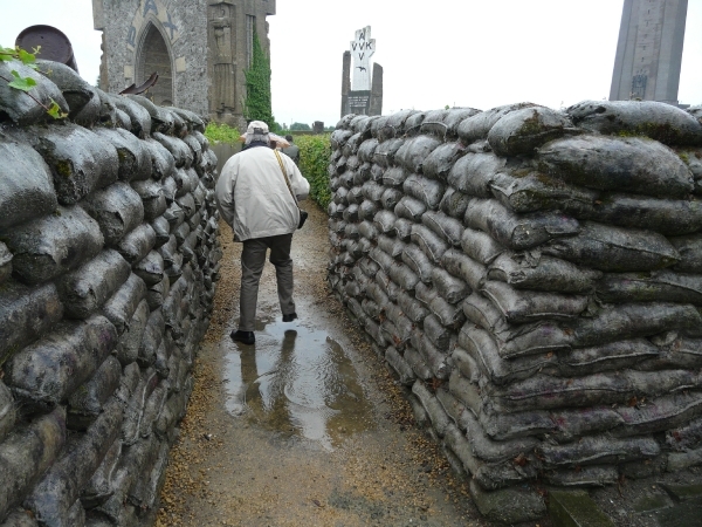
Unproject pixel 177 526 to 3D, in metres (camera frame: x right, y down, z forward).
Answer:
(-0.84, 1.27, 2.58)

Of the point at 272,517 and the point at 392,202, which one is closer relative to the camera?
the point at 272,517

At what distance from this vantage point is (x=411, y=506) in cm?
280

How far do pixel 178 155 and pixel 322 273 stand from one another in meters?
3.49

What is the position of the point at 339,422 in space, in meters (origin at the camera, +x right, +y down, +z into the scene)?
(-0.08, 1.07, 3.63)

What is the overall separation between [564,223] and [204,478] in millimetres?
2319

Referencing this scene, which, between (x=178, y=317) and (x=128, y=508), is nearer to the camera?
(x=128, y=508)

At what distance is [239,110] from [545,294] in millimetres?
17800

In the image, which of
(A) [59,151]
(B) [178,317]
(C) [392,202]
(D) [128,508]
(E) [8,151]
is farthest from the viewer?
(C) [392,202]

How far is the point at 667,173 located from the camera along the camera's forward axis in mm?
2506

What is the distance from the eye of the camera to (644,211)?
8.27ft

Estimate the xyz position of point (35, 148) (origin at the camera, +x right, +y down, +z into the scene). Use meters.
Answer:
(-1.07, -0.39, 1.81)

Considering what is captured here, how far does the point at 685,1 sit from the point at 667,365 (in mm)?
10762

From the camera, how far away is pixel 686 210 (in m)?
2.57

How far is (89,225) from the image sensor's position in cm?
206

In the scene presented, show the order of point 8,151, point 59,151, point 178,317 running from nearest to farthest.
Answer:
point 8,151 → point 59,151 → point 178,317

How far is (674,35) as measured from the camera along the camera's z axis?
10.4 m

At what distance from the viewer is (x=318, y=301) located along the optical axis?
246 inches

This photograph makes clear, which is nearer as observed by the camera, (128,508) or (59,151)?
(59,151)

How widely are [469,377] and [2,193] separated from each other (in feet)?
7.20

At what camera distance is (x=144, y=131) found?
3.39 meters

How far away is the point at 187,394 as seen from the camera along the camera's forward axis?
12.3 feet

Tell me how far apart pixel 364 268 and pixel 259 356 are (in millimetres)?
1259
